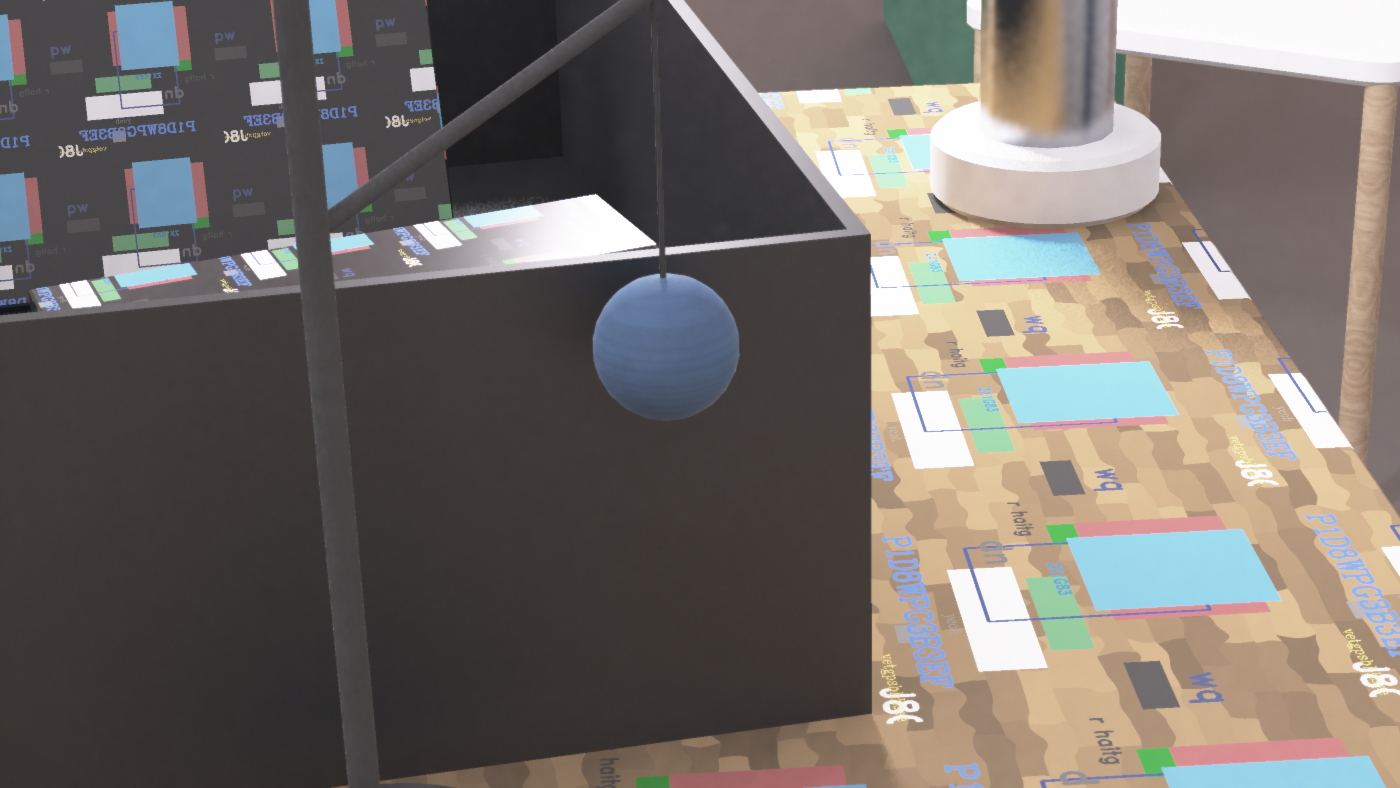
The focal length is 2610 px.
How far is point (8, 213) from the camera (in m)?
1.13
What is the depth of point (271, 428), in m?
0.78
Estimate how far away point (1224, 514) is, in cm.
99.4
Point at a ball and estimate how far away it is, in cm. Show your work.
Pixel: (666, 347)
Opposite edges: (593, 347), (738, 347)
Size in pixels = 738 - 593 = 145 px
Physical size ~ 4.2 cm
Depth = focal length * physical size / size in pixels = 2610 * 4.2 / 145 = 75.6 cm
